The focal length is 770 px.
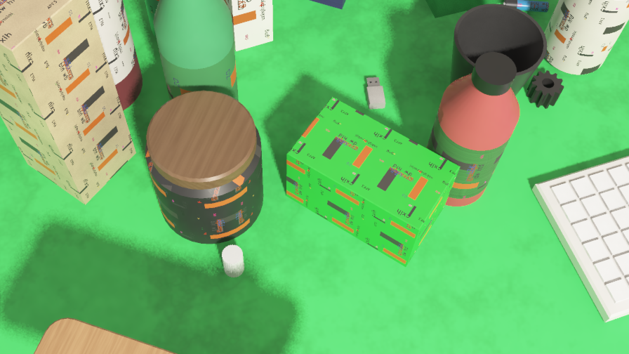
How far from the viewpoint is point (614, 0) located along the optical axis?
2.153 feet

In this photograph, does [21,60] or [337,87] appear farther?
[337,87]

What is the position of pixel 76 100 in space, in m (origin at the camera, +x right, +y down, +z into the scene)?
(-0.177, -0.056, 0.568)

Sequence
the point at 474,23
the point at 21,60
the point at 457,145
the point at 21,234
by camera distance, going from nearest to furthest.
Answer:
the point at 21,60
the point at 457,145
the point at 21,234
the point at 474,23

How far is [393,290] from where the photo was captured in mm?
635

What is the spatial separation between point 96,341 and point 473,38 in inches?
17.02

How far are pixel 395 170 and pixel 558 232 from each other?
0.538 ft

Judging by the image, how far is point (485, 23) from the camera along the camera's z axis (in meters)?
0.696

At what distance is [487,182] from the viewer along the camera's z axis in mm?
658

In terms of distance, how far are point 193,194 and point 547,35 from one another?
0.390 meters

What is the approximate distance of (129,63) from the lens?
678 mm

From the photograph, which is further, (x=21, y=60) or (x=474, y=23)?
(x=474, y=23)

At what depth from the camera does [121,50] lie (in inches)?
25.80

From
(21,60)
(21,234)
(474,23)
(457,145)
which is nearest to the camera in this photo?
(21,60)

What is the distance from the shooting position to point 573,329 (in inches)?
24.57

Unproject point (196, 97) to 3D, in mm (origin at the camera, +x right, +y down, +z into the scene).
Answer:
(-91, -62, 593)

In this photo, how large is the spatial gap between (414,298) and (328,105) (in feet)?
0.572

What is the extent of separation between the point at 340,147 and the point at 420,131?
127mm

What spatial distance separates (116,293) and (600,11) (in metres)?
0.478

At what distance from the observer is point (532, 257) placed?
65.5 centimetres

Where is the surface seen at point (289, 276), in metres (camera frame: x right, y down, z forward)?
(-0.021, 0.083, 0.637)

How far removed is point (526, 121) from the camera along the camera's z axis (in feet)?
2.376

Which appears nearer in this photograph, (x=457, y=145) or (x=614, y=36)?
(x=457, y=145)
